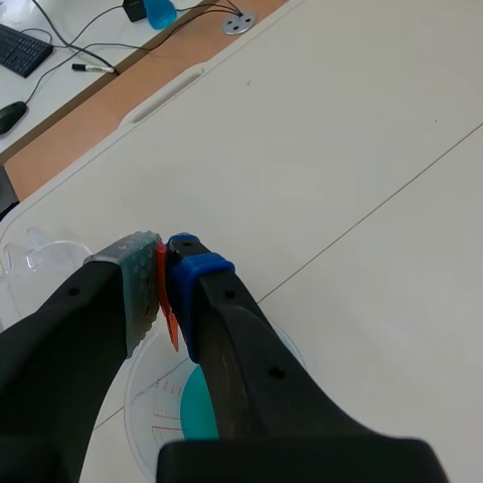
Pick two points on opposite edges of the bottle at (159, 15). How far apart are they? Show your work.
Real size ≈ 6.7 cm
Edges: (147, 15), (176, 15)
Size in the image = 176 - 147 = 29 px
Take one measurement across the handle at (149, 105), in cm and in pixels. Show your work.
Real size ≈ 12.4 cm
Edges: (120, 127), (203, 65)
Size in the image = √((203 - 120)² + (127 - 65)²) = 104 px
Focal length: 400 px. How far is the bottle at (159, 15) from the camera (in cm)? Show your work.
Distance from the camera = focal length × real size / size in the image = 400 × 6.7 / 29 = 92.4 cm
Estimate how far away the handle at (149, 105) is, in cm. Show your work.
Distance from the camera = focal length × real size / size in the image = 400 × 12.4 / 104 = 47.7 cm
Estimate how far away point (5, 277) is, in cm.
39.5
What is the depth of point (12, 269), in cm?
39.7
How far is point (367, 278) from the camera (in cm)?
28.0
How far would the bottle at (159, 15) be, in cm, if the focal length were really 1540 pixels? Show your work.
Distance from the camera = focal length × real size / size in the image = 1540 × 6.7 / 29 = 355.8 cm
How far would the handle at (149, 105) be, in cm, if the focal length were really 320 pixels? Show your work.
Distance from the camera = focal length × real size / size in the image = 320 × 12.4 / 104 = 38.2 cm
